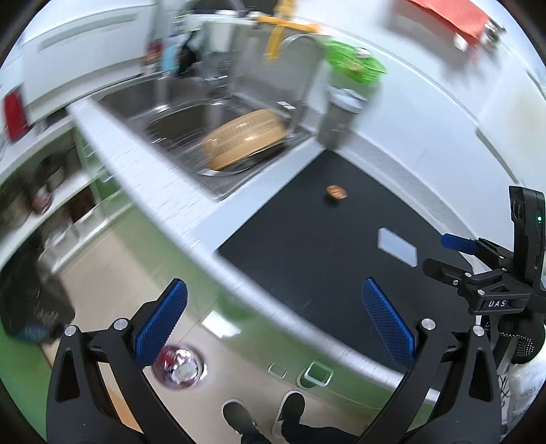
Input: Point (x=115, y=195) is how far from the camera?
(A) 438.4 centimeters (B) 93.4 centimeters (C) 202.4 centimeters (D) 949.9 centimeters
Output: B
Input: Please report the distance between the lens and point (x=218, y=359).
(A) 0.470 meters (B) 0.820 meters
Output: B
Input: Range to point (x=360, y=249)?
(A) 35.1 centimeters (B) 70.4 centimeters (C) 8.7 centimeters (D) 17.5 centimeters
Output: A
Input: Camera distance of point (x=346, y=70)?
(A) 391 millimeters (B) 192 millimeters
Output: A
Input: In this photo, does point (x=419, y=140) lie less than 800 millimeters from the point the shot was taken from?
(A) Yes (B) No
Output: A
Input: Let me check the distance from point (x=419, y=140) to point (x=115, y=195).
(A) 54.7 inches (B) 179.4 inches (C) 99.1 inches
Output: A
